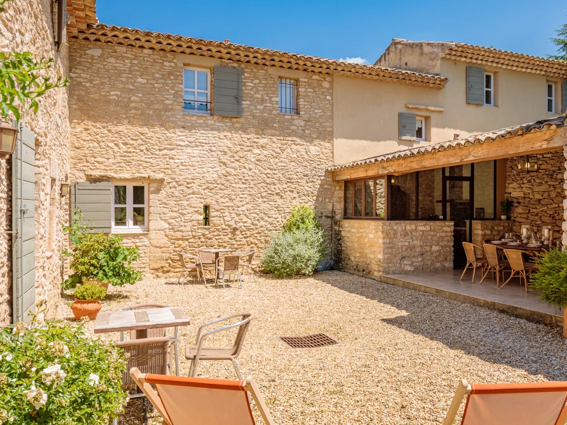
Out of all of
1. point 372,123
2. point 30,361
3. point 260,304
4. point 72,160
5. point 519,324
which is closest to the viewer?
point 30,361

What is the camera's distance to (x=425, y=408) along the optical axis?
3421 millimetres

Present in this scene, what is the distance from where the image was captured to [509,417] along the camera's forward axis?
199cm

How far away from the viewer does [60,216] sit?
26.1 feet

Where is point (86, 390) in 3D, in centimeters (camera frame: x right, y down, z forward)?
(-90, 81, 219)

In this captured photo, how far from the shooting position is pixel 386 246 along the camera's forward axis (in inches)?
374

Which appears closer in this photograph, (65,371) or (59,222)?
(65,371)

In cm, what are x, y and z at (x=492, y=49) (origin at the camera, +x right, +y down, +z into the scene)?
(585, -456, 1214)

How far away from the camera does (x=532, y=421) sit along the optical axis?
201 cm

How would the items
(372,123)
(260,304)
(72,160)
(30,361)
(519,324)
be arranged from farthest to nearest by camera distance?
(372,123) → (72,160) → (260,304) → (519,324) → (30,361)

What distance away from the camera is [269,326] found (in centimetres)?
619

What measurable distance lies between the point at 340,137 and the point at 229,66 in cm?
325

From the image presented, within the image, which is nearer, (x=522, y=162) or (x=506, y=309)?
(x=506, y=309)

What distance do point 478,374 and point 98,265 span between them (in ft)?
20.7

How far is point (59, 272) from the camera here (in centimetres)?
810

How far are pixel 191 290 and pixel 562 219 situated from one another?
812 cm

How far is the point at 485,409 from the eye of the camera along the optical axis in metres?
1.96

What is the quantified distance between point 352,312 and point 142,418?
3.93 metres

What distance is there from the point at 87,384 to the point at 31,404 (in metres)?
0.24

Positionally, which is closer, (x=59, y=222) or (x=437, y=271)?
(x=59, y=222)

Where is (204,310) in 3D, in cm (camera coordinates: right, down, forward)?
(-119, 150, 710)

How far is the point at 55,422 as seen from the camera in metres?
2.02

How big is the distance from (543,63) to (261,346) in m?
12.4
